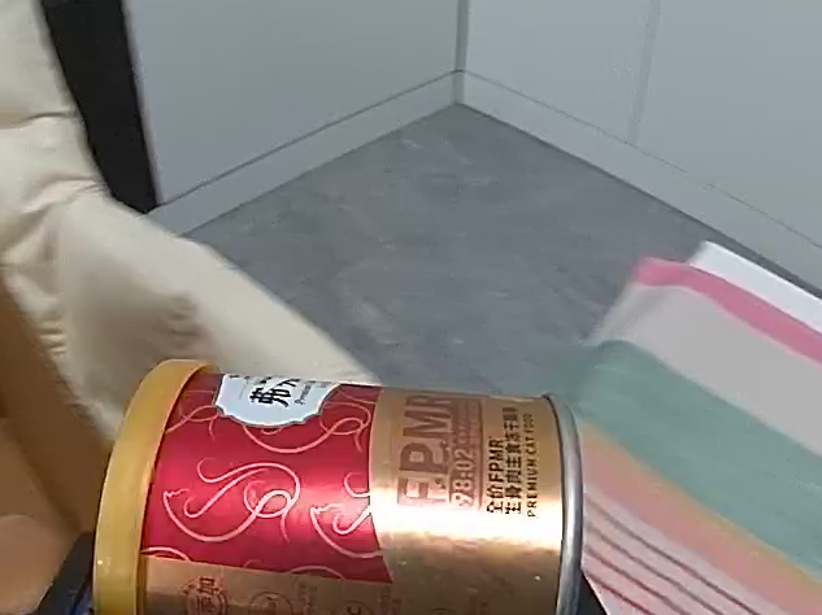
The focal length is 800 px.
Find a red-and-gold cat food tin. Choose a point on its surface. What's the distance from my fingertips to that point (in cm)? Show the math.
Where the fingertips would meet: at (321, 567), depth ≈ 12.9 cm
Red-and-gold cat food tin: at (351, 554), depth ≈ 9.6 cm
Forward = object depth − fingertip depth = 9.6 − 12.9 = -3.3 cm
Right of the fingertips ≈ 0.3 cm
Down from the fingertips ≈ -1.1 cm
Total distance = √(forward² + right² + down²) = √((-3.3)² + 0.3² + (-1.1)²) = 3.5 cm
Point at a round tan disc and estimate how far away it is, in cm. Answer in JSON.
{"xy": [7, 561], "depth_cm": 41.9}
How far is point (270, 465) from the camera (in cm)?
10.2
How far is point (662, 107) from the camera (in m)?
1.297
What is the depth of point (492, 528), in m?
0.096
